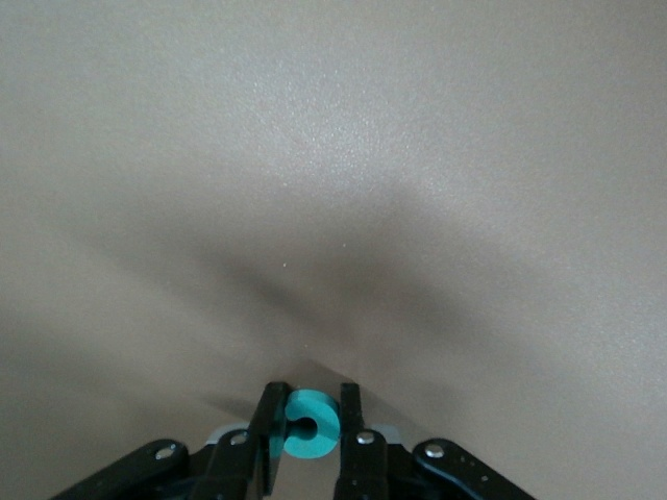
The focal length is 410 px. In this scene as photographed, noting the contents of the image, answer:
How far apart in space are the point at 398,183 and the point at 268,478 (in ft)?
0.356

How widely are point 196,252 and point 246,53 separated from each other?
7.4 centimetres

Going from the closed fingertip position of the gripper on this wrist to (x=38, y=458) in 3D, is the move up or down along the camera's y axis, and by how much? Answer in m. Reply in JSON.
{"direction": "down", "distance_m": 0.021}

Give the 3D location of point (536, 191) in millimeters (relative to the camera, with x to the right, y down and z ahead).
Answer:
(73, -23, 147)

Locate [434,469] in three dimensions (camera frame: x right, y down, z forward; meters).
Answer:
(0.025, 0.055, 0.102)

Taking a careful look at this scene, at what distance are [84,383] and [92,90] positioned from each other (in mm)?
112

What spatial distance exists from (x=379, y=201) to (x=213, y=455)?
97mm

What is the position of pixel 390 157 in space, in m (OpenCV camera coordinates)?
(0.019, -0.035, 0.146)

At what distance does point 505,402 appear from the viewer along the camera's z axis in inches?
6.26

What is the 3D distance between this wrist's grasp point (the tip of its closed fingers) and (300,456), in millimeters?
19

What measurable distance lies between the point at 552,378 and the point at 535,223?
62 millimetres

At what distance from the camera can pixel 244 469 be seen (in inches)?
3.90

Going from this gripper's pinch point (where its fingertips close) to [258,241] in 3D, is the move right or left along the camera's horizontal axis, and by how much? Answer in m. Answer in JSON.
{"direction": "left", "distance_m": 0.019}

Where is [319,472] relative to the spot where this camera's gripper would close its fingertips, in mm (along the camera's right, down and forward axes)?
(3, 27, 0)

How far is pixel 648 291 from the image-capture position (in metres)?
0.152

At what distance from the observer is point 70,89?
143mm

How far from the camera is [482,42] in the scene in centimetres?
14.0

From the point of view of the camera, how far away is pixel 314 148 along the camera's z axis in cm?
14.6

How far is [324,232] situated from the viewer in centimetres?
15.0

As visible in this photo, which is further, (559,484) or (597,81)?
(559,484)

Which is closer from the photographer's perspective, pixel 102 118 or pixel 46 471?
pixel 102 118

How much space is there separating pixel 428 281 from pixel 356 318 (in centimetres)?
3.1

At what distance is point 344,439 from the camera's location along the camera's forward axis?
119mm

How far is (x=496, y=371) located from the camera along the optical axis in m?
0.157
